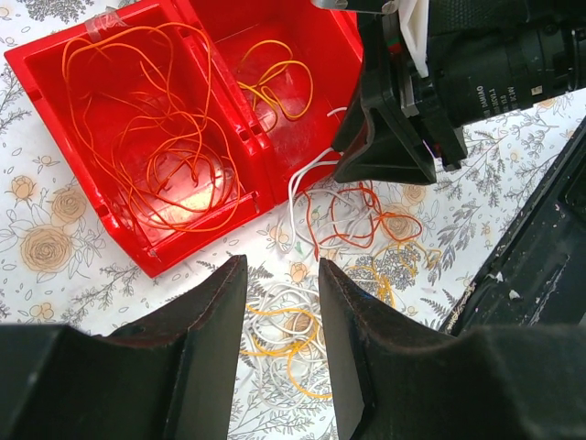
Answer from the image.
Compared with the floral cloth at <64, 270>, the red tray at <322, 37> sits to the right in the photo.
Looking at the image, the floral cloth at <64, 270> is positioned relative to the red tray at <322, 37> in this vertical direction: down.
